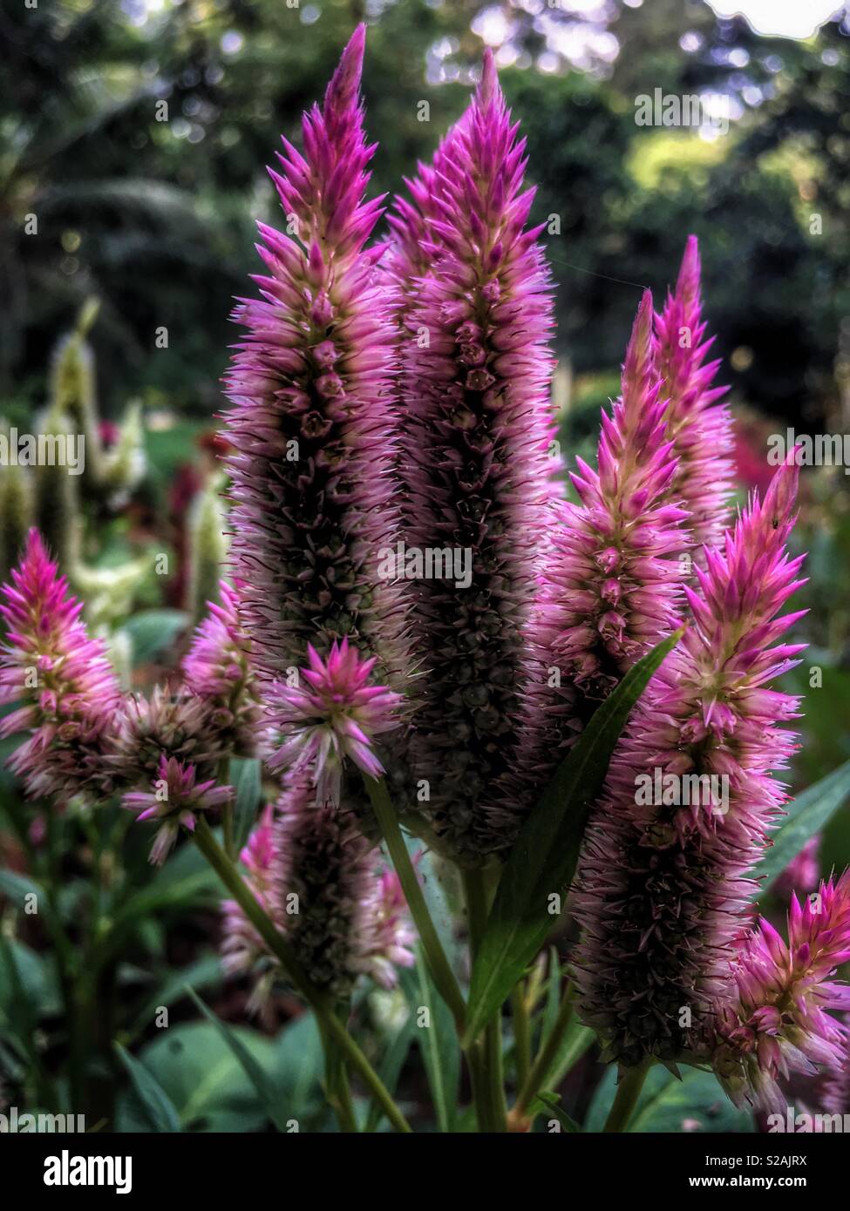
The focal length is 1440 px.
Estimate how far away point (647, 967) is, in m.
0.173
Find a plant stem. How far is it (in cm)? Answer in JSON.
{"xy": [295, 971], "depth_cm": 20.7}
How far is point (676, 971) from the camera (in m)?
0.172
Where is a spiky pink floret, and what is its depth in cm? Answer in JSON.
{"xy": [474, 464], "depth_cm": 17.3}
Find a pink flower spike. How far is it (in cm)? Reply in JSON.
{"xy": [694, 407], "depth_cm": 19.2}
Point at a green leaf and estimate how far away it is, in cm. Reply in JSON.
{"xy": [548, 851], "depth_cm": 17.8}
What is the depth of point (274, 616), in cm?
17.3
